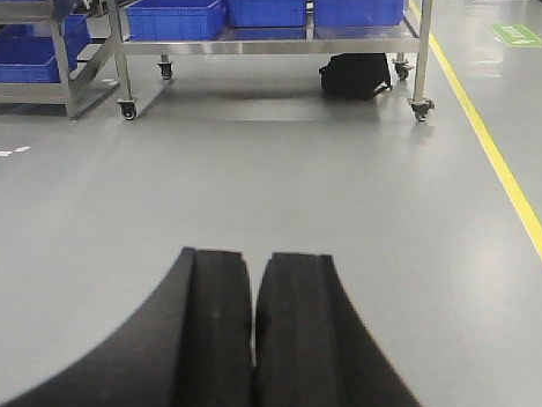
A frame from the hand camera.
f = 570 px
camera depth of the point at [452, 204]:
1.98 m
depth of the point at [332, 127]:
2.58 m
lens-to-point at [424, 211] distance:
1.94 m
range to the point at [34, 192]:
2.11 m
farther item, the point at [163, 13] vs the point at [474, 198]:
the point at [163, 13]
camera depth of the point at [311, 215]:
1.93 m
measured distance the point at [163, 13] to the point at [311, 215]:
1.27 m
